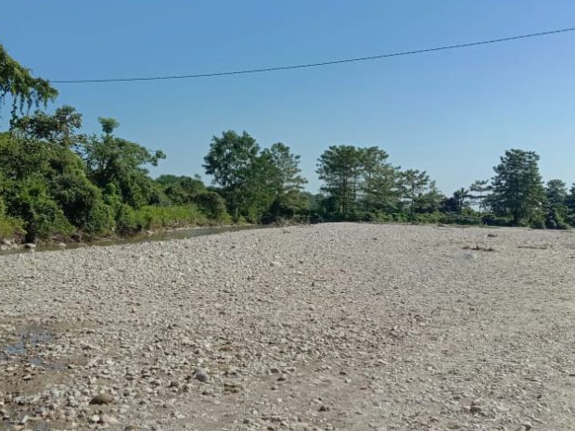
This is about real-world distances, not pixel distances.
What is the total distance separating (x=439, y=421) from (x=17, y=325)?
6755 mm

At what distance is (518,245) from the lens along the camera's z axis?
2500cm

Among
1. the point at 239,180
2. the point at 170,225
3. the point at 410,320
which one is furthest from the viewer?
the point at 239,180

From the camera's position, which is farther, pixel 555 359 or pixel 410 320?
pixel 410 320

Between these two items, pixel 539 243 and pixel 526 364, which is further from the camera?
pixel 539 243

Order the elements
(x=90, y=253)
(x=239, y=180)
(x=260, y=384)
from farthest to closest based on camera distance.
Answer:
(x=239, y=180)
(x=90, y=253)
(x=260, y=384)

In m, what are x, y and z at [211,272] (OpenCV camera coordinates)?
(-2.12, 1.60, 13.86)

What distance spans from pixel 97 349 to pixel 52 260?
32.4 feet

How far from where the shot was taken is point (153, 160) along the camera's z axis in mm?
39756

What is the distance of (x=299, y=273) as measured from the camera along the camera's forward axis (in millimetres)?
14367

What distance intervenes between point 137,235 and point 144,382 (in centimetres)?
2937

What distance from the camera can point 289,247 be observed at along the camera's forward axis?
70.9 feet

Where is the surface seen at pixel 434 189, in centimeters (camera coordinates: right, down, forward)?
(1868, -333, 6644)

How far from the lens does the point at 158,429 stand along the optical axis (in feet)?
15.6

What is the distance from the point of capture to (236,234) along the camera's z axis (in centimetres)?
3087

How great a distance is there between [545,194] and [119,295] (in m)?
65.6

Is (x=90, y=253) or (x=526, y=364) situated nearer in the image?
(x=526, y=364)

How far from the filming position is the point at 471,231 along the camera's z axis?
39693mm

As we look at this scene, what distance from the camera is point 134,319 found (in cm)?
879

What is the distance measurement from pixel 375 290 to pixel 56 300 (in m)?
7.25

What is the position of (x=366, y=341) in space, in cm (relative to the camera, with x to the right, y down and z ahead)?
(124, 200, 813)

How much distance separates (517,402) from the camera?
576cm

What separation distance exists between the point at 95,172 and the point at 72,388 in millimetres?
32838
